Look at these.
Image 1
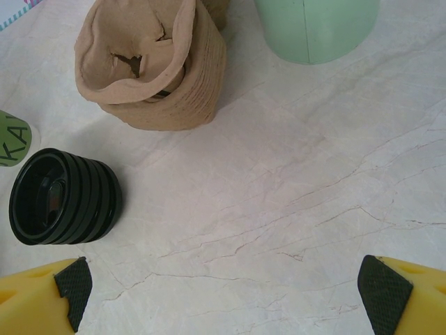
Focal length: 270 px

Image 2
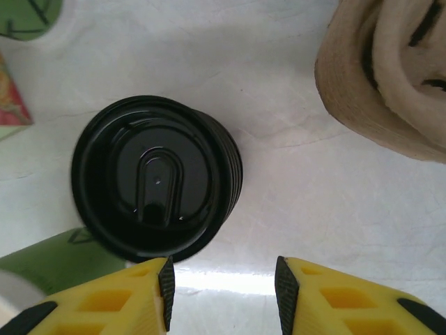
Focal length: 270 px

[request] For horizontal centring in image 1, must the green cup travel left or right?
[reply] right
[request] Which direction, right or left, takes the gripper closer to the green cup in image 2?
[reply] left
